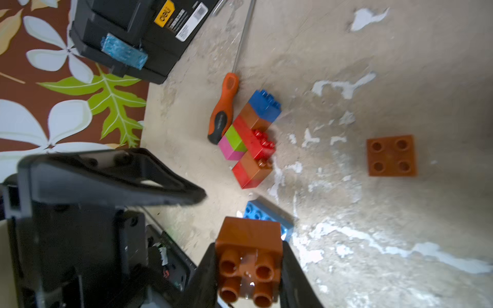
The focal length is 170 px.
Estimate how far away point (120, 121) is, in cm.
54.6
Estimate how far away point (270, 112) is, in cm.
22.2
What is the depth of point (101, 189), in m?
0.090
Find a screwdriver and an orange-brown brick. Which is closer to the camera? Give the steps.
Screwdriver: at (221, 117), depth ≈ 27.2 cm
Orange-brown brick: at (389, 151), depth ≈ 14.5 cm
Depths: 14.5 < 27.2
Closer to the camera: orange-brown brick
